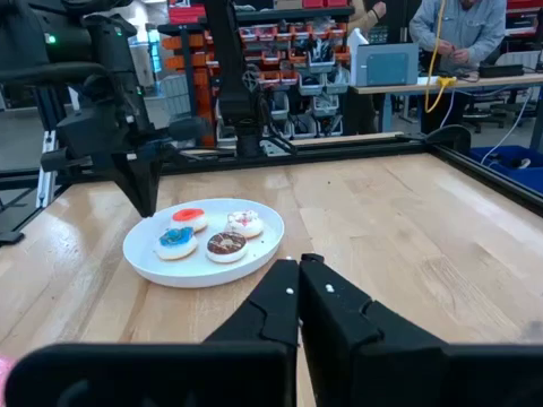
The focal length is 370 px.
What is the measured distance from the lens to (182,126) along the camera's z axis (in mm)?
358

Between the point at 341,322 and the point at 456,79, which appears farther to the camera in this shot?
the point at 456,79

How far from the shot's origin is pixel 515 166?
2.464m

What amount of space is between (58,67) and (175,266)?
231mm

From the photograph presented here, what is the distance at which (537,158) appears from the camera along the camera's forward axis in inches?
97.52

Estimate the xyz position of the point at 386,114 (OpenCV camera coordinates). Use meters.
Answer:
(0.758, -0.588, 2.443)

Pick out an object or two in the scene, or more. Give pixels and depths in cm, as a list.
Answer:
- round white plate [204, 254]: 43.6 cm

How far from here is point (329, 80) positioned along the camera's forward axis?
2.268m

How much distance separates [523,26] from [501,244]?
3569 mm

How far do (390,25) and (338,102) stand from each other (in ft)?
2.672

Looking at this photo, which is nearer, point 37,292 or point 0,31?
point 0,31

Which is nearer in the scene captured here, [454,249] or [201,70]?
[454,249]

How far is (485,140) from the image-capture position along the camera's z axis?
320.6 cm

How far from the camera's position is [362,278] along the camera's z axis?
382 mm

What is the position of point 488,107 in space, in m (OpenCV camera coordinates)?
(2.182, -0.964, 3.727)

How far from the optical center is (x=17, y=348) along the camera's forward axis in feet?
1.028

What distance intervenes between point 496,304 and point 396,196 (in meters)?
0.257

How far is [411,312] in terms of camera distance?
1.089 ft
